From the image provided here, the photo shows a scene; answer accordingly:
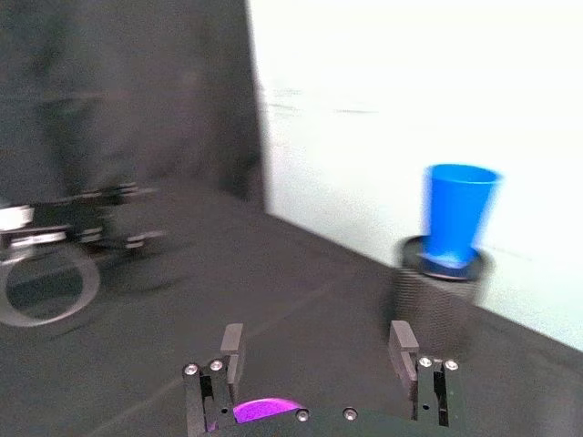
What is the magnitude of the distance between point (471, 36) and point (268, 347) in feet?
1.901

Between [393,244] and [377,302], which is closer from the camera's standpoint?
[377,302]

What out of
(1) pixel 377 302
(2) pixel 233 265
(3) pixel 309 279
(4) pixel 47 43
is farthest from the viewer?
(4) pixel 47 43

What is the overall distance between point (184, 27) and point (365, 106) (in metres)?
0.441

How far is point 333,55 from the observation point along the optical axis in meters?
0.808

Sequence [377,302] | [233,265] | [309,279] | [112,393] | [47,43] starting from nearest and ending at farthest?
1. [112,393]
2. [377,302]
3. [309,279]
4. [233,265]
5. [47,43]

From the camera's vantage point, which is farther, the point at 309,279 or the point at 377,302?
the point at 309,279

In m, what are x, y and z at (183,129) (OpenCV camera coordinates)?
(-0.261, -0.218, 0.872)

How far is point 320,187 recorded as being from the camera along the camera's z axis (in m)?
0.960

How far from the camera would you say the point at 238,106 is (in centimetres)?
95.8

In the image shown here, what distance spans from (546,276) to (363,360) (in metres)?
0.437

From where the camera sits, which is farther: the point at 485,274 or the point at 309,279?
the point at 309,279

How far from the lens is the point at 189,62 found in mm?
827

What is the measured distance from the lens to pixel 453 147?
65.7 centimetres

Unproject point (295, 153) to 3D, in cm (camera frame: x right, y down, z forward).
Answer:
(1.3, -18.3, 99.8)

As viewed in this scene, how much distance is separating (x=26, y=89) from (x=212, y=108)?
1.254 feet

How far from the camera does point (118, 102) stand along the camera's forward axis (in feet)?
2.521

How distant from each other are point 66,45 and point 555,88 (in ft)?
2.766

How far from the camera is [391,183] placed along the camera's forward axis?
0.782m

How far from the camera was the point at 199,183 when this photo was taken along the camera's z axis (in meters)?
0.839

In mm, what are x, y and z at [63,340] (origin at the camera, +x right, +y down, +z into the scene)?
(-237, 127, 370)

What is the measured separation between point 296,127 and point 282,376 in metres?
0.746

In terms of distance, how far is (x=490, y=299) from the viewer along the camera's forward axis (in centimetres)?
68.3
